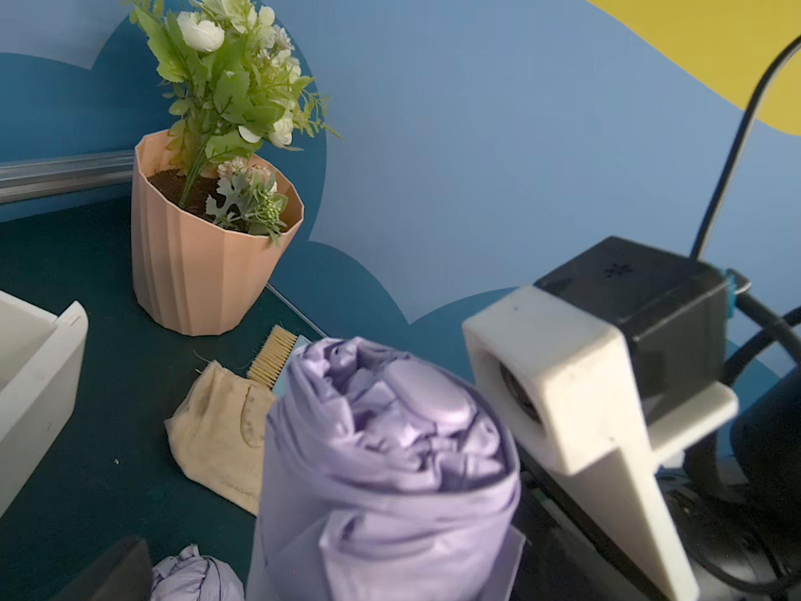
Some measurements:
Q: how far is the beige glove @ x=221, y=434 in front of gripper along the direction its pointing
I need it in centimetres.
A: It's 29.0 centimetres.
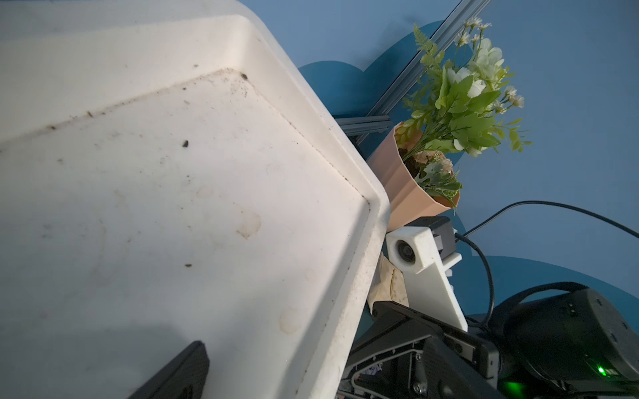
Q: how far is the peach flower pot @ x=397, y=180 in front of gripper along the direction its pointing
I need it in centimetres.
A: It's 33.4 centimetres.
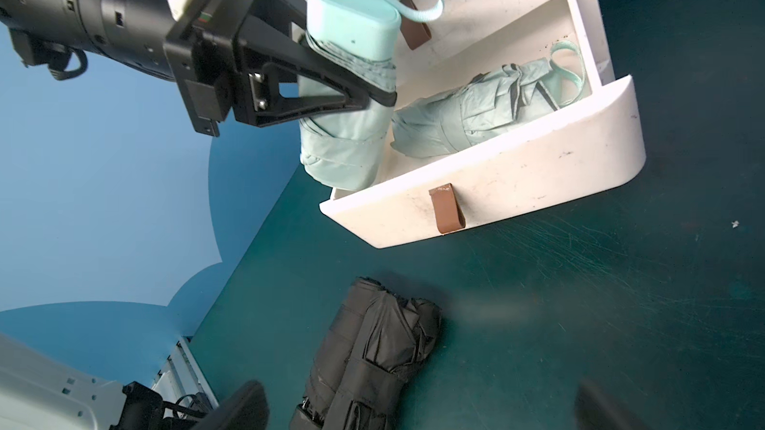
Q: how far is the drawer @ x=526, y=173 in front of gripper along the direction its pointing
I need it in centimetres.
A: It's 17.6 centimetres.
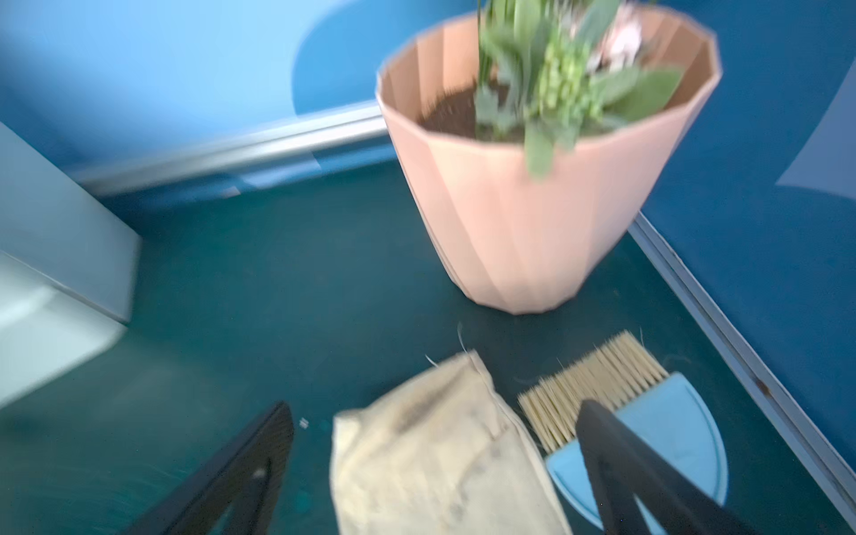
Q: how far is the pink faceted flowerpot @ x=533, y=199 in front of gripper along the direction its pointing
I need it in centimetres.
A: It's 9.4 centimetres.
